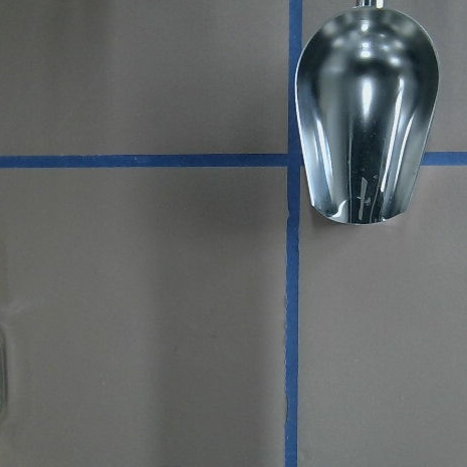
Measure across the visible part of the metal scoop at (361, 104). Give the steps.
True span ~ 9.4 cm
Edge pixels: (295, 104), (434, 104)
Apparent span = 434 - 295 = 139 px
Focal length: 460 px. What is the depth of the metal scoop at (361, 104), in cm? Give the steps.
Distance from the camera = focal length * true span / apparent span = 460 * 9.4 / 139 = 31.1 cm
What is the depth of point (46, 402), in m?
0.381
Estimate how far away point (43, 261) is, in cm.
38.0
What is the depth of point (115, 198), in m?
0.374
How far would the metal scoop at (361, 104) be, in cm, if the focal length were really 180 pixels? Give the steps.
Distance from the camera = focal length * true span / apparent span = 180 * 9.4 / 139 = 12.2 cm
